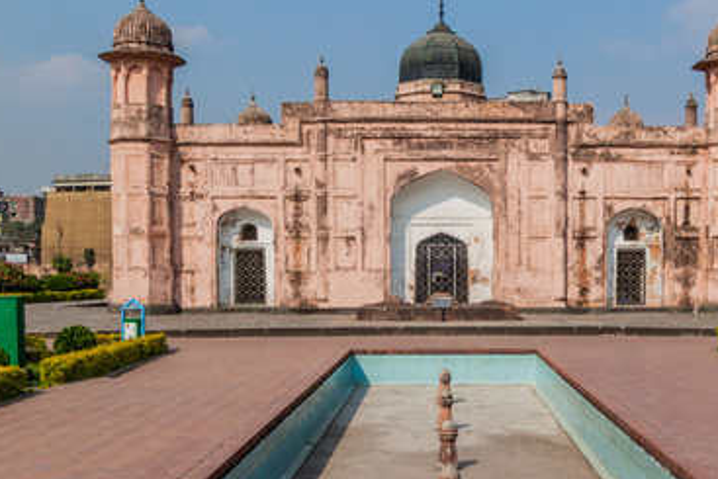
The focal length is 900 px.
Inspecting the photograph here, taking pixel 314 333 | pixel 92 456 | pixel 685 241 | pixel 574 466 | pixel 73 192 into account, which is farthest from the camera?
pixel 73 192

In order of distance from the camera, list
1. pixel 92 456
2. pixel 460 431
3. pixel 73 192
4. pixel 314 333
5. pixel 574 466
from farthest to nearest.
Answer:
pixel 73 192 > pixel 314 333 > pixel 460 431 > pixel 574 466 > pixel 92 456

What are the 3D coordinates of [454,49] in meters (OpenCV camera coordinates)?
(3.21, -6.23, 30.05)

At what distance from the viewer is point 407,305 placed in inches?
880

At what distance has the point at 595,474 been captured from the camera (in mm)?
8416

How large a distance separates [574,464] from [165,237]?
1840 centimetres

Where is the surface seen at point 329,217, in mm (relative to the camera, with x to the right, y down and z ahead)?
(-775, -581, 25682)

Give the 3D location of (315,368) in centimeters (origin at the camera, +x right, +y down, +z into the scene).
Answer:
(-59, 182, 1276)

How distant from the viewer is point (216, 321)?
2279 centimetres

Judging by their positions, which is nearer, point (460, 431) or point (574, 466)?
point (574, 466)

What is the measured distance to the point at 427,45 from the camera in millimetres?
30471

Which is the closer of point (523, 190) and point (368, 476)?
point (368, 476)

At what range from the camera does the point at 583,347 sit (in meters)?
15.8

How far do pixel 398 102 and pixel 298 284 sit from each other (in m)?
5.83

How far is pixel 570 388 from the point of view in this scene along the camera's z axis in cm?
1097

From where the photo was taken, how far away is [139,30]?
2546 cm

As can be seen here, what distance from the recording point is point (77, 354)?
12.3 m

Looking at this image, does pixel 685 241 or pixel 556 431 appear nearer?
pixel 556 431

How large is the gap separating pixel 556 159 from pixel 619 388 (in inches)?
614

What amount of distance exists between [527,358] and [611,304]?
11376 millimetres

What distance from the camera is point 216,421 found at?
8.74 metres

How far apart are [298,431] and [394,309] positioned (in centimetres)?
1255

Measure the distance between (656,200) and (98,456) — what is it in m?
20.8
